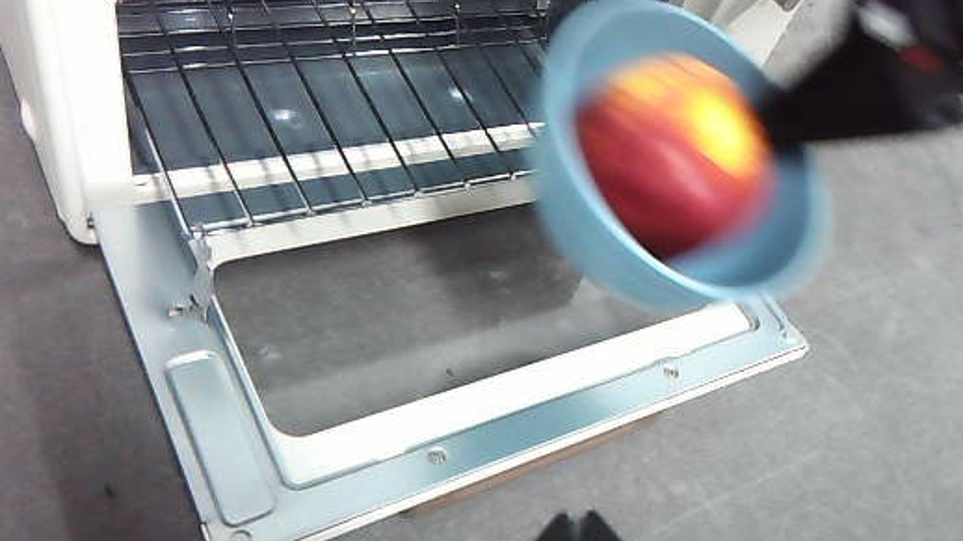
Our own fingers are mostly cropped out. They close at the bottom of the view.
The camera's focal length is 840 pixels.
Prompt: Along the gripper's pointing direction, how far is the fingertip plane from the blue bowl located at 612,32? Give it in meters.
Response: That'd be 0.234 meters.

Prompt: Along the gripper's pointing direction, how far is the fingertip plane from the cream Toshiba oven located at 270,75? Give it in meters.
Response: That'd be 0.364 meters.

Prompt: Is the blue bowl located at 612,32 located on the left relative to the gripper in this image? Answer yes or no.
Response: no

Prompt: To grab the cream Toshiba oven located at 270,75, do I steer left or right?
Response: Confirmed: left.

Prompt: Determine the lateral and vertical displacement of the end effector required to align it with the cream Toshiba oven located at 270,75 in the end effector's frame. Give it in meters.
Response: You'd move 0.165 meters to the left and 0.041 meters up.

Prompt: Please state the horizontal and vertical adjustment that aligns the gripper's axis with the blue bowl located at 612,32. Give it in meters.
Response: The alignment correction needed for the blue bowl located at 612,32 in the gripper's frame is 0.012 meters to the right and 0.065 meters up.

